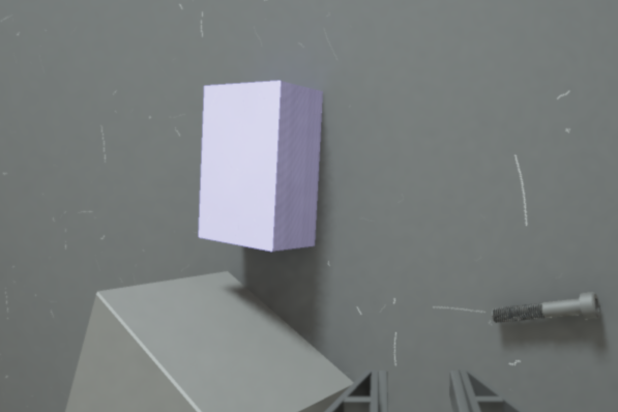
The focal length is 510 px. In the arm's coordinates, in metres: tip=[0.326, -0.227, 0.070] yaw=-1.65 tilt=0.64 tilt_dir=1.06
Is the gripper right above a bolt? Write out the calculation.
Bolt: pixel (551, 310)
Spot straight below the gripper: (521, 319)
Gap right in the picture ≈ 0.013 m
Gap up in the picture ≈ 0.007 m
Picture right, in the arm's axes = (cos(yaw), sin(yaw)) = (cos(-1.65), sin(-1.65)) = (-0.079, -0.997)
Picture up, in the arm's axes = (-sin(yaw), cos(yaw)) = (0.997, -0.079)
Move = gap right * picture right + gap up * picture up = 0.013 * (-0.079, -0.997) + 0.007 * (0.997, -0.079) = (0.006, -0.014) m
Target = tip + move = (0.326, -0.227) + (0.006, -0.014) = (0.332, -0.241) m
Length of the move = sqrt(0.006^2 + (-0.014)^2) = 0.015 m
Lined up (within 0.02 m)? 0.015 < 0.02, so yes
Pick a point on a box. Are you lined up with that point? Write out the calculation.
Box: pixel (194, 373)
Spot straight below the gripper: (521, 319)
Gap right in the picture ≈ -0.117 m
Gap up in the picture ≈ -0.025 m
Picture right, in the arm's axes = (cos(yaw), sin(yaw)) = (cos(-1.65), sin(-1.65)) = (-0.079, -0.997)
Picture up, in the arm's axes = (-sin(yaw), cos(yaw)) = (0.997, -0.079)
Move = gap right * picture right + gap up * picture up = -0.117 * (-0.079, -0.997) + (-0.025) * (0.997, -0.079) = (-0.016, 0.119) m
Target = tip + move = (0.326, -0.227) + (-0.016, 0.119) = (0.310, -0.108) m
Length of the move = sqrt((-0.016)^2 + 0.119^2) = 0.120 m
Lined up (within 0.02 m)? 0.120 >= 0.02, so no
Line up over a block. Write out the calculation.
Block: pixel (260, 165)
Spot straight below the gripper: (521, 319)
Gap right in the picture ≈ -0.118 m
Gap up in the picture ≈ 0.065 m
Picture right, in the arm's axes = (cos(yaw), sin(yaw)) = (cos(-1.65), sin(-1.65)) = (-0.079, -0.997)
Picture up, in the arm's axes = (-sin(yaw), cos(yaw)) = (0.997, -0.079)
Move = gap right * picture right + gap up * picture up = -0.118 * (-0.079, -0.997) + 0.065 * (0.997, -0.079) = (0.074, 0.113) m
Target = tip + move = (0.326, -0.227) + (0.074, 0.113) = (0.400, -0.114) m
Length of the move = sqrt(0.074^2 + 0.113^2) = 0.135 m
Lined up already (within 0.02 m)? 0.135 >= 0.02, so no
